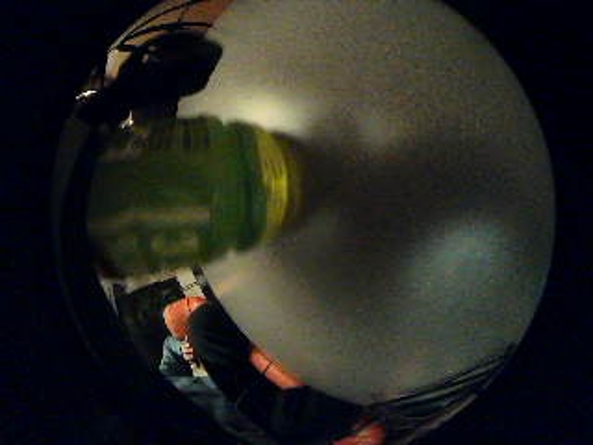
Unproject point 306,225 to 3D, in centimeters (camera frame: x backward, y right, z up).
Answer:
(-6.1, 0.3, -0.5)

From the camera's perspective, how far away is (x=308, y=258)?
6.4 cm

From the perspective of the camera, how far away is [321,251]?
60mm

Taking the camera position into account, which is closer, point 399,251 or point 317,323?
point 399,251

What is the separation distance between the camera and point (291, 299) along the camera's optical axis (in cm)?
7.4

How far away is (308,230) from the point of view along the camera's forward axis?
0.061 m

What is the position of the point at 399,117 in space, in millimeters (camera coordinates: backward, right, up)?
(-31, 30, 30)

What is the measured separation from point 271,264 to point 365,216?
0.187 ft

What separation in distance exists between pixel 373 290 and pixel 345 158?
54 mm

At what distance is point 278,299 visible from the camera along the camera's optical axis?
0.262 ft

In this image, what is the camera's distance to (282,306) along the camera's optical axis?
0.080 m

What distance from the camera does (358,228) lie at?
0.050m

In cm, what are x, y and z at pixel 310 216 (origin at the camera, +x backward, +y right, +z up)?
(-5.9, 0.4, -0.1)

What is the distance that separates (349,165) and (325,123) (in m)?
0.019

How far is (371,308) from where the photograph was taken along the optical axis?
0.167 feet

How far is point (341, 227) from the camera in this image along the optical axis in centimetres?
5.4

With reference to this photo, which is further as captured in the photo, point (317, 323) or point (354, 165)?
point (317, 323)

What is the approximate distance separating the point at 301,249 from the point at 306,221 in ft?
0.047

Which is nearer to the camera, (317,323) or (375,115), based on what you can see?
(375,115)

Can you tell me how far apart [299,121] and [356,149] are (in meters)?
0.027

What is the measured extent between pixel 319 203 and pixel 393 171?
0.099 ft
